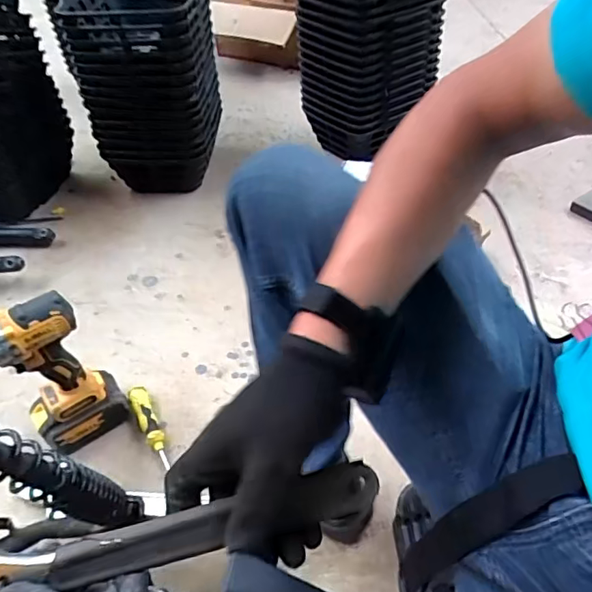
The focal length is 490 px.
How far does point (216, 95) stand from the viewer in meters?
1.306

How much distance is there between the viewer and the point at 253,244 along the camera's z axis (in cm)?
44.4

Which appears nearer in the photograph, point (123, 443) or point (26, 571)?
point (26, 571)

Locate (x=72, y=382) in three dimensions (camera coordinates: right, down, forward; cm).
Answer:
(-32.5, 12.6, 74.2)

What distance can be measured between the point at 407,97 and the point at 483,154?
1.029 m

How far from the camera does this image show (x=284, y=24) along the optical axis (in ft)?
6.017

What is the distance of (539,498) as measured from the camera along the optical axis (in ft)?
1.037

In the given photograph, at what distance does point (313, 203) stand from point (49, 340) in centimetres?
42.6

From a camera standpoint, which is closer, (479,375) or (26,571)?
(26,571)

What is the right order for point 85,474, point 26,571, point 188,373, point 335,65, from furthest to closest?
point 335,65, point 188,373, point 85,474, point 26,571

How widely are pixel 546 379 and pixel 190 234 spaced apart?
3.111 feet

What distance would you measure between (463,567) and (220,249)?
2.919 feet

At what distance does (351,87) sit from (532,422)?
1078 mm

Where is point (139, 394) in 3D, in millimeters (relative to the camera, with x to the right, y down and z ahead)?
(-253, 160, 818)

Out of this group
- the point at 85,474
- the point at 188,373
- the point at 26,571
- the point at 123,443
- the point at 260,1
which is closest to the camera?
the point at 26,571

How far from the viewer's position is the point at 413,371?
1.362 feet

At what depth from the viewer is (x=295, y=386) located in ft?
1.000

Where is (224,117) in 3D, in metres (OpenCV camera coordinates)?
(-0.230, -0.588, 1.624)

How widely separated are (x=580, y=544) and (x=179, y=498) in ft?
0.822

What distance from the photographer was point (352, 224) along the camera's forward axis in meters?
0.344

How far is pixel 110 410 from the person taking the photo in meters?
0.785

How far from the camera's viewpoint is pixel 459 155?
0.336 metres
